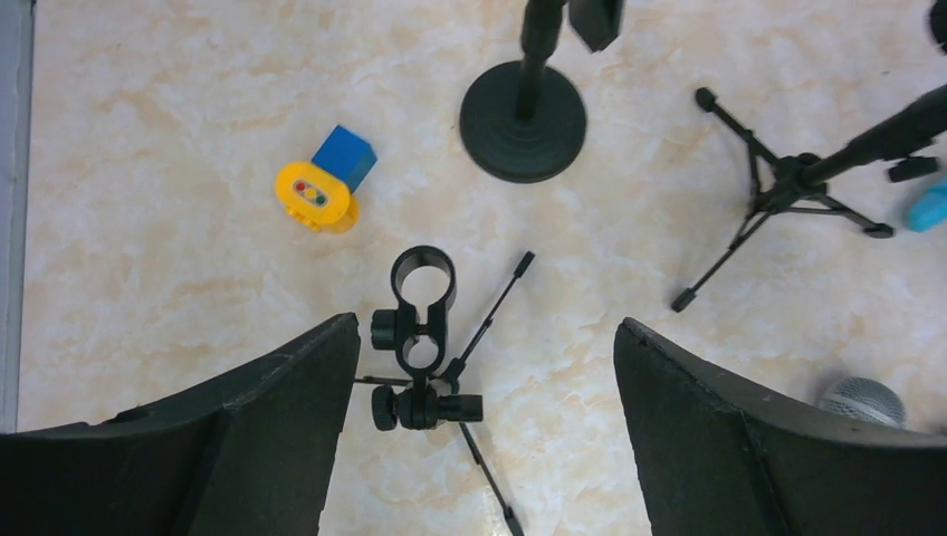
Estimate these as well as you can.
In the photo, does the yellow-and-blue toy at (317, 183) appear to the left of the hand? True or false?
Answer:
true
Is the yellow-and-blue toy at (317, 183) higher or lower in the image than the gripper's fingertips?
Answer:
higher
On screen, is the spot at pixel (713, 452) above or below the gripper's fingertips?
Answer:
below
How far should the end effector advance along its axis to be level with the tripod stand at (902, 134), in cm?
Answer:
14.0 cm
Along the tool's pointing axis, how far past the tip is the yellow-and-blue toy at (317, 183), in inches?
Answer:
8.3 in
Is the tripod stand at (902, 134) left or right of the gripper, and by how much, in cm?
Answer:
right: 22.7 cm
